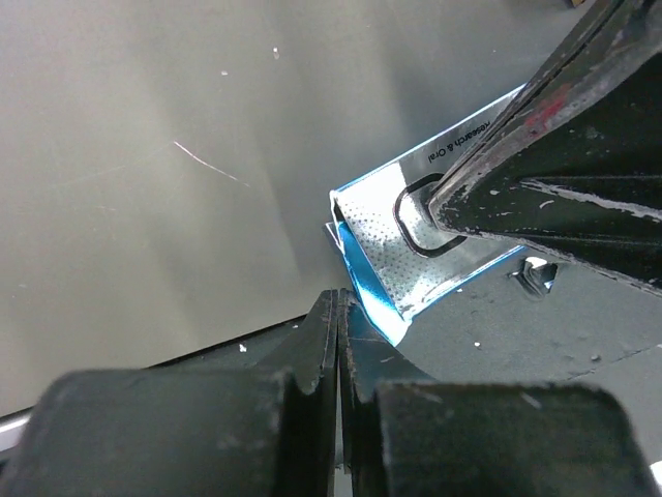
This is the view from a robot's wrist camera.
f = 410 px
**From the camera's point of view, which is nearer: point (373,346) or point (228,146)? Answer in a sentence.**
Pretty sure it's point (373,346).

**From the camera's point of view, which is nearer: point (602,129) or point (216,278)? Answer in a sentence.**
Pretty sure it's point (602,129).

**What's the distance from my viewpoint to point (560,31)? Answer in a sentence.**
I'd say 6.5 in.

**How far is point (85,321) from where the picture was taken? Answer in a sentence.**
It's 6.1 in away.

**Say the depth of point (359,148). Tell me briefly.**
Maybe 6.3 in.

